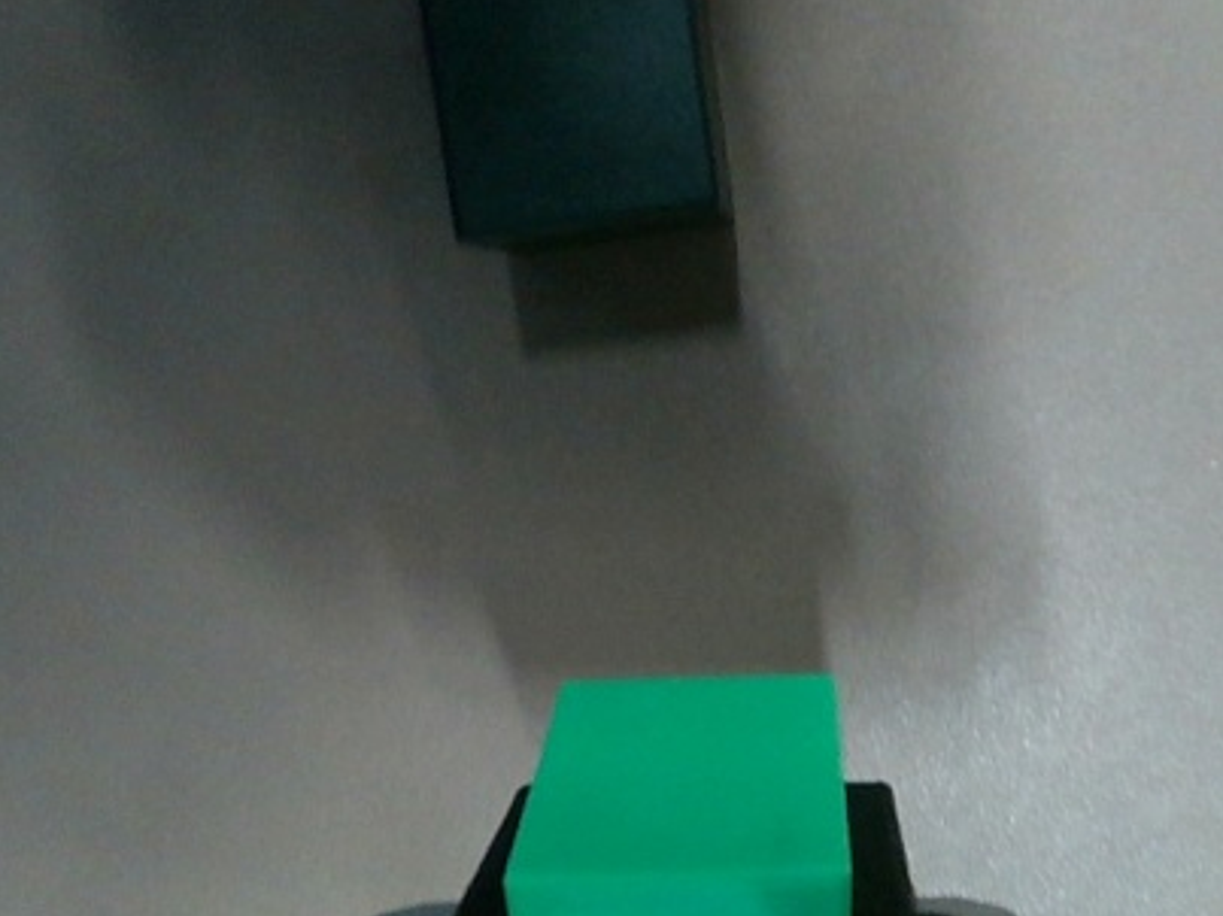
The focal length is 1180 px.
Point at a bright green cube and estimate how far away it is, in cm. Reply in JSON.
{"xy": [675, 881], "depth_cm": 11.1}
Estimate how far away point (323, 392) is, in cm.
18.5
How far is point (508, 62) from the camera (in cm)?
14.6
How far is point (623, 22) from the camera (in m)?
0.145
